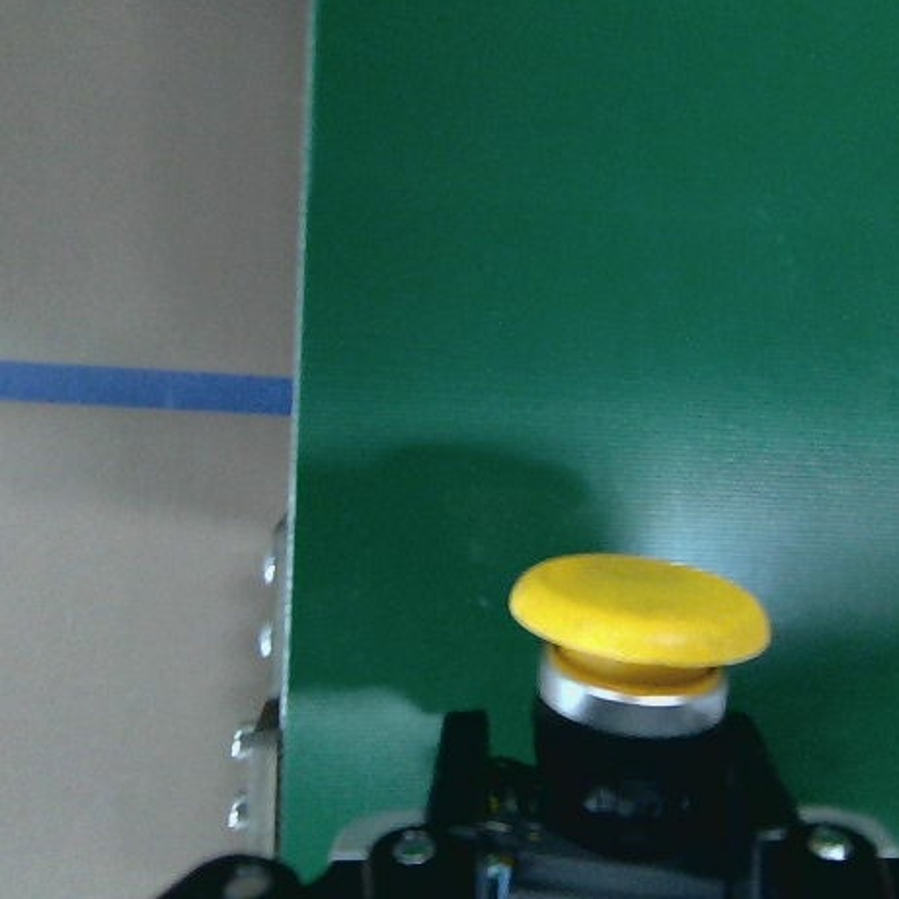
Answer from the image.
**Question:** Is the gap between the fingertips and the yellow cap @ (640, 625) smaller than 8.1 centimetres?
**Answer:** Yep

